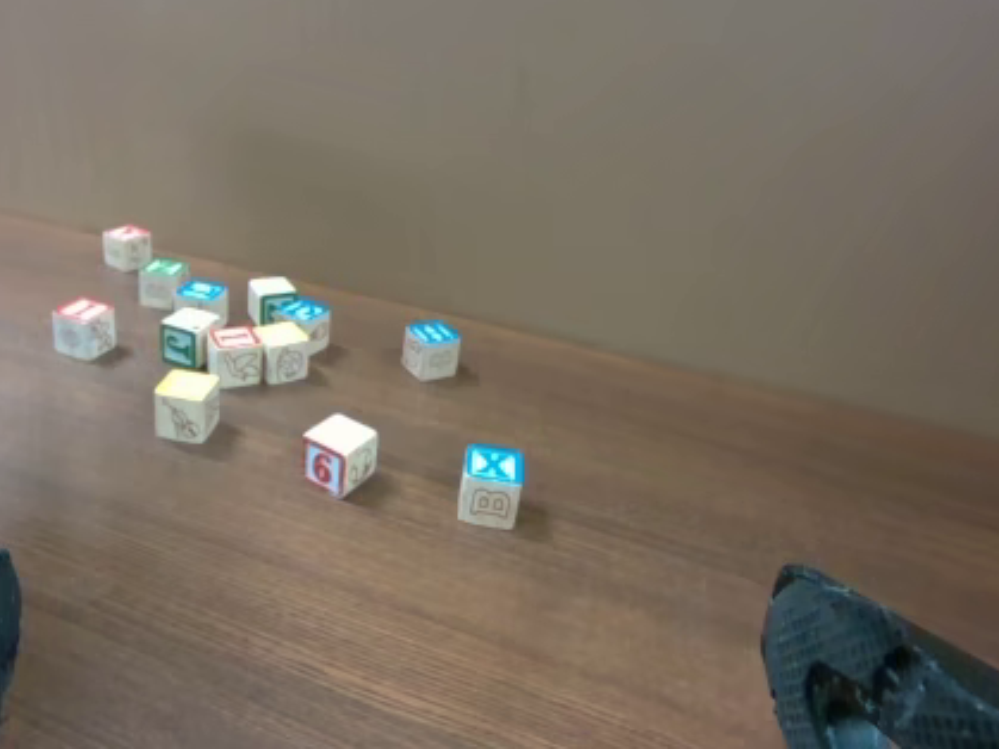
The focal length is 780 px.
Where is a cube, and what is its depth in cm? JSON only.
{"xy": [339, 440], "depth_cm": 41.3}
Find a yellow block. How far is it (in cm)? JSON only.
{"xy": [187, 387], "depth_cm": 44.7}
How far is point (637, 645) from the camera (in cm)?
34.2
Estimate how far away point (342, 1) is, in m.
0.594
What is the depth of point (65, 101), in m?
0.708
